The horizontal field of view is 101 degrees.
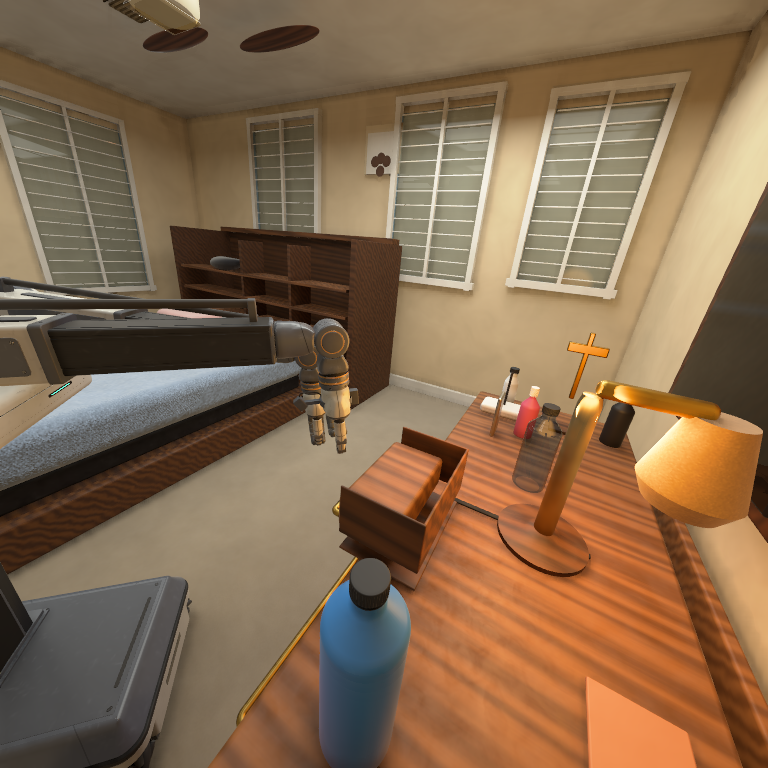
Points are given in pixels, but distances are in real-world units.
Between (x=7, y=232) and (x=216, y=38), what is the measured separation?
2622 mm

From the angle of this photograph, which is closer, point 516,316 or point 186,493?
point 186,493

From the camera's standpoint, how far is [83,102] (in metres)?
3.155

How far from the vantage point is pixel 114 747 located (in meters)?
0.776

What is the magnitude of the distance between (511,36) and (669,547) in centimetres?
288.1

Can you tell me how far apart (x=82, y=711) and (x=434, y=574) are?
97.1 cm

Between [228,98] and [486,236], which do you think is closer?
[486,236]

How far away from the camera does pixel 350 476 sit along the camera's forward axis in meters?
2.091

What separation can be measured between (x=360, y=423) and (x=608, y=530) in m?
2.084

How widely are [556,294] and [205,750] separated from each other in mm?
3140

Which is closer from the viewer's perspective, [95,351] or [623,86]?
[95,351]

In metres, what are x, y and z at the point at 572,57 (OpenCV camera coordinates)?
(1.276, -2.210, 2.142)

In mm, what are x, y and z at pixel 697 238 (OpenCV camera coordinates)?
(1670, -775, 1686)

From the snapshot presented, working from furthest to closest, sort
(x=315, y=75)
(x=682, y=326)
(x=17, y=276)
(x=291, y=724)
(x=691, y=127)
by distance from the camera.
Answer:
(x=17, y=276), (x=315, y=75), (x=691, y=127), (x=682, y=326), (x=291, y=724)

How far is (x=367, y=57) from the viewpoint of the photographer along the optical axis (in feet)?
7.710

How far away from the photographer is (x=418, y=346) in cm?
334.7

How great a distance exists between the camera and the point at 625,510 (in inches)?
34.56

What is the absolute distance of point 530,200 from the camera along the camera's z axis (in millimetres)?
2446

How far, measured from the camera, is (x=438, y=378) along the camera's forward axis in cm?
334.6

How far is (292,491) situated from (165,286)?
3.840 m

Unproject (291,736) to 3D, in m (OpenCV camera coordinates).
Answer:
(-0.123, 0.469, 0.421)

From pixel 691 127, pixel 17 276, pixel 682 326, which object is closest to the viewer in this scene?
pixel 682 326

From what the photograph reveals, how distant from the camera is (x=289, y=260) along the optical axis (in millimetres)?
2745
